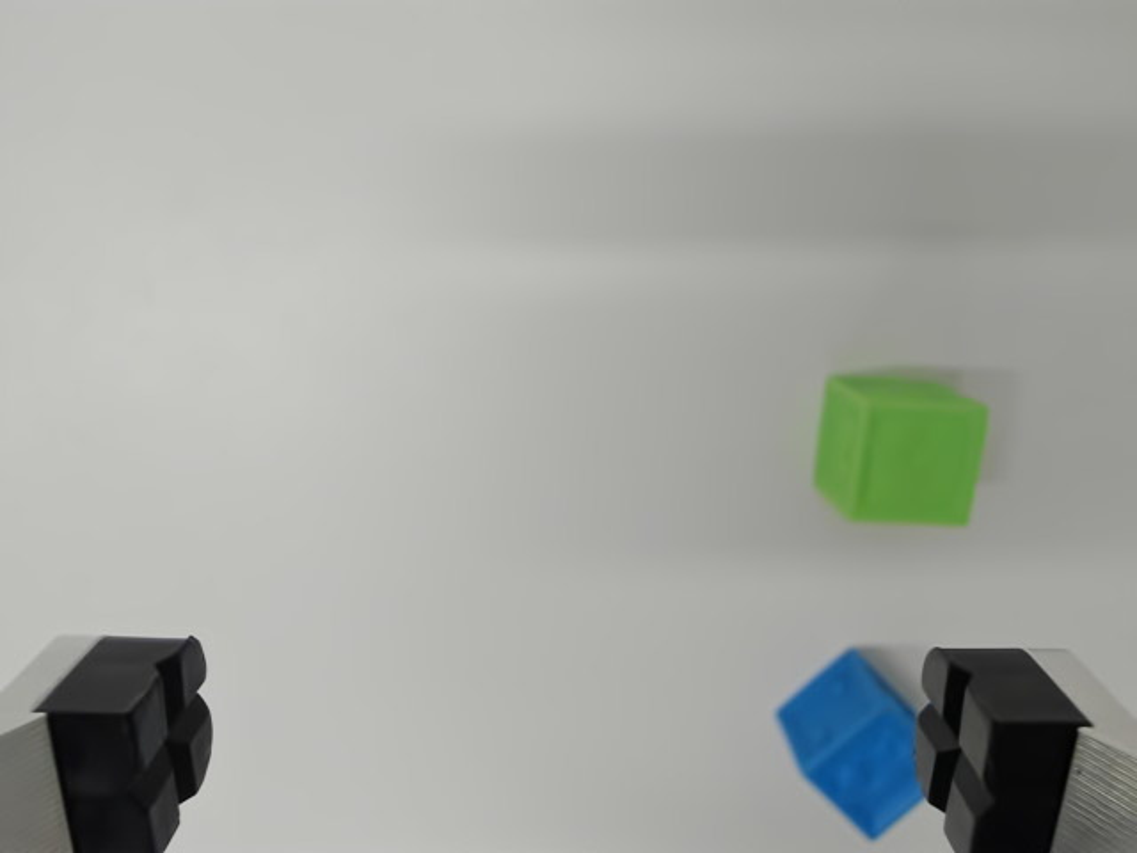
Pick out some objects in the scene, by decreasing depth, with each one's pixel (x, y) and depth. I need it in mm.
blue cube: [848, 733]; 424 mm
green cube: [890, 450]; 395 mm

